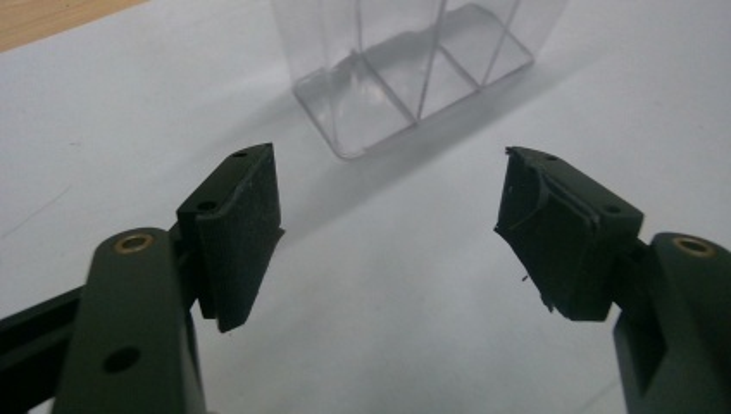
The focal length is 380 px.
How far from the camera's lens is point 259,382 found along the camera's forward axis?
0.140 metres

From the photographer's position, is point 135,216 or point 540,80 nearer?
point 135,216

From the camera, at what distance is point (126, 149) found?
0.183 m

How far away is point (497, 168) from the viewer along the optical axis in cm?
17.9

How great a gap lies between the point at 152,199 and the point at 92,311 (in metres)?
0.126

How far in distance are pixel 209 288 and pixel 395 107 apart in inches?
5.33

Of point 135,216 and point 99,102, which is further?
point 99,102

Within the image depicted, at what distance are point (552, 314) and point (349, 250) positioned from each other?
0.087 m

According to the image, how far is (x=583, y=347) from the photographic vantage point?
0.476ft

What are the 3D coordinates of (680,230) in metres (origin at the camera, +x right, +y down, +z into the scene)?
(0.140, 0.010, 0.165)

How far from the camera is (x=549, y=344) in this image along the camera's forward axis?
5.74 inches

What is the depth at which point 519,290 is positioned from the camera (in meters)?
0.154

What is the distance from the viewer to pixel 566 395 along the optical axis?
13.8 centimetres

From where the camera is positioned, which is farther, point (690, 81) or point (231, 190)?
point (690, 81)

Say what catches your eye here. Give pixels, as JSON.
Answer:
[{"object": "box", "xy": [414, 73]}]

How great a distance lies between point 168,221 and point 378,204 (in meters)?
0.095

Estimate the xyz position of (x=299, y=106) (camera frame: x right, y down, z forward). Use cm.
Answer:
(-3.5, -5.3, 19.5)

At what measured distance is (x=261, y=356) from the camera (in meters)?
0.144
